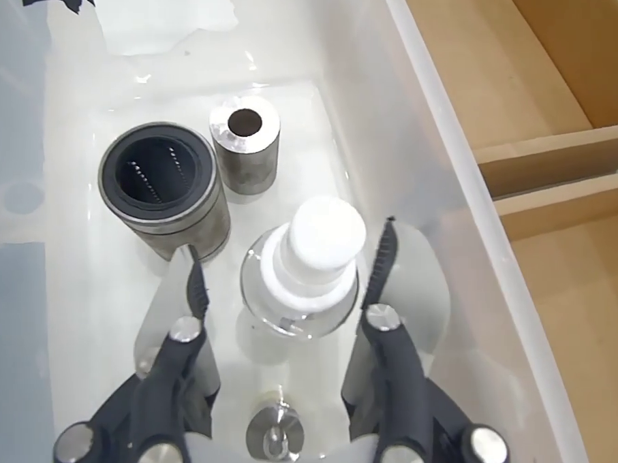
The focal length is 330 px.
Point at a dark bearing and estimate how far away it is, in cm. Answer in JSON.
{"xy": [162, 184], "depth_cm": 17.0}
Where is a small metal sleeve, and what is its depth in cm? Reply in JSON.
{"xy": [247, 145], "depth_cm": 17.1}
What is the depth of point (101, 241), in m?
0.200
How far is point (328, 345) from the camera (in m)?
0.191
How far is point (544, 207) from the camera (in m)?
0.159
